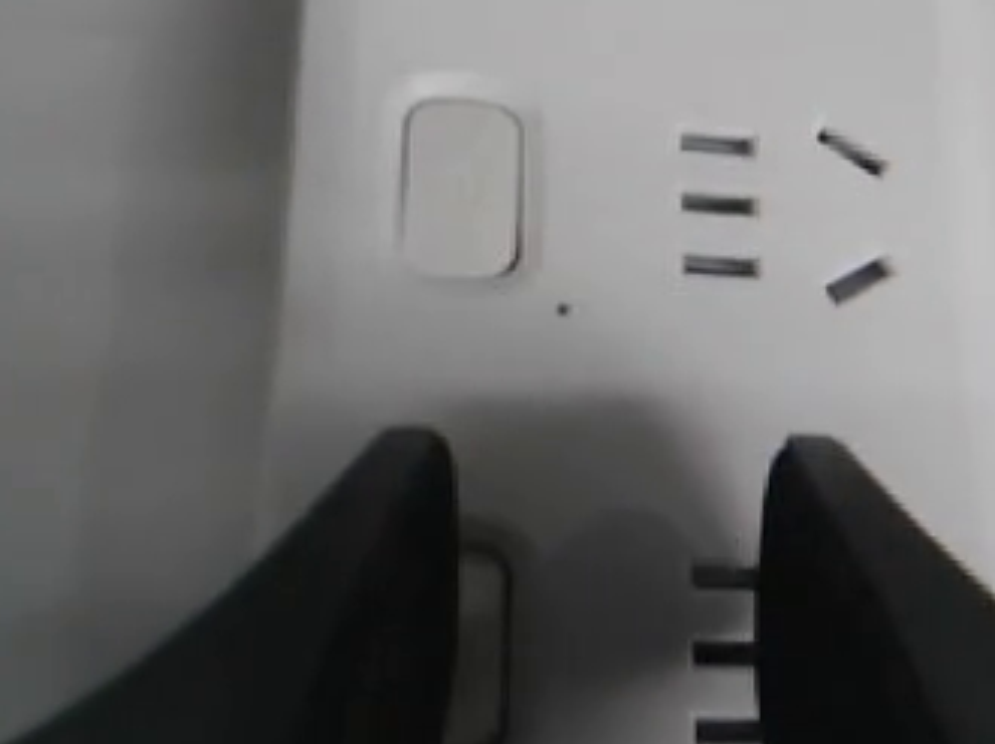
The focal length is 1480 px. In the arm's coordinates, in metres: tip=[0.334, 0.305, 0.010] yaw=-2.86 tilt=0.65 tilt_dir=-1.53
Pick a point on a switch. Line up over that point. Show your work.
Switch: pixel (486, 649)
Spot straight below the gripper: (580, 624)
Offset right in the picture ≈ -0.008 m
Offset up in the picture ≈ -0.002 m
Picture right, in the arm's axes = (cos(yaw), sin(yaw)) = (cos(-2.86), sin(-2.86)) = (-0.961, -0.278)
Picture up, in the arm's axes = (-sin(yaw), cos(yaw)) = (0.278, -0.961)
Move = offset right × picture right + offset up × picture up = -0.008 × (-0.961, -0.278) + (-0.002) × (0.278, -0.961) = (0.007, 0.004) m
Goal = tip + move = (0.334, 0.305) + (0.007, 0.004) = (0.341, 0.309) m
Length of the move = √(0.007² + 0.004²) = 0.008 m
Already lined up (within 0.02 m)? 0.008 < 0.02, so yes
